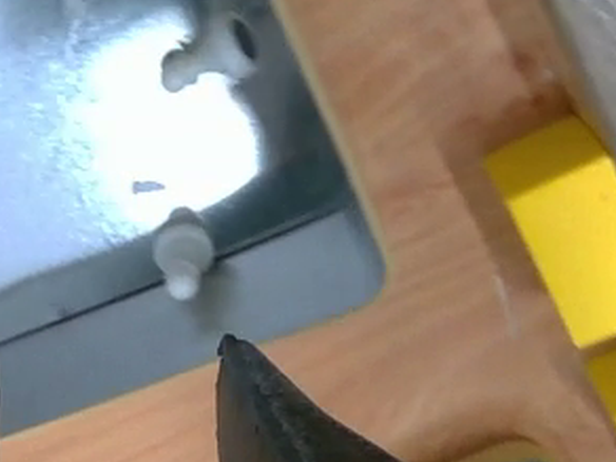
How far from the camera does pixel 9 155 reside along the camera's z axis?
233 mm

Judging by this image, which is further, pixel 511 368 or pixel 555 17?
pixel 511 368

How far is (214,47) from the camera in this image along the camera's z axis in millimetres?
224

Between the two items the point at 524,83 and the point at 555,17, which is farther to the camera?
the point at 524,83

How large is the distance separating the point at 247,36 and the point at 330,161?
0.133ft

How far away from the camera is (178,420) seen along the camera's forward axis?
28.5 centimetres

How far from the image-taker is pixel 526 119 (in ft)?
0.80

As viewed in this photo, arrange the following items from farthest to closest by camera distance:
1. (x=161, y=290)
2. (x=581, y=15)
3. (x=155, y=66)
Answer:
(x=161, y=290), (x=155, y=66), (x=581, y=15)

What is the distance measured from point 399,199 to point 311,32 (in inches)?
2.08

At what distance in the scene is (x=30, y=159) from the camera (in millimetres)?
235

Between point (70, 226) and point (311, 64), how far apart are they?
0.258 feet

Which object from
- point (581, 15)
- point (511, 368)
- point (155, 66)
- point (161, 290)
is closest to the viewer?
point (581, 15)

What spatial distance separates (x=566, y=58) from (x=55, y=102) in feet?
0.39

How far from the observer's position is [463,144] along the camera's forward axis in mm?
247

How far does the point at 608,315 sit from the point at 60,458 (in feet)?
0.55

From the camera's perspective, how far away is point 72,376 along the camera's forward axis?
10.57 inches

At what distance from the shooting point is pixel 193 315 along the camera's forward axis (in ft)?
0.86

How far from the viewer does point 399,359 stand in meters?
0.28

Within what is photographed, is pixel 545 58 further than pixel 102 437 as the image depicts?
No

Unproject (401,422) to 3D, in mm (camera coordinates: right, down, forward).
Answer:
(27, 59, 292)

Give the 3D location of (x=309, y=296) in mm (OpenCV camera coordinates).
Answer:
(-1, 19, 264)

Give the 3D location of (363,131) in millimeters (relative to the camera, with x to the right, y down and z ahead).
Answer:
(13, -25, 242)

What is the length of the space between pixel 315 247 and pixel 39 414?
0.10 meters
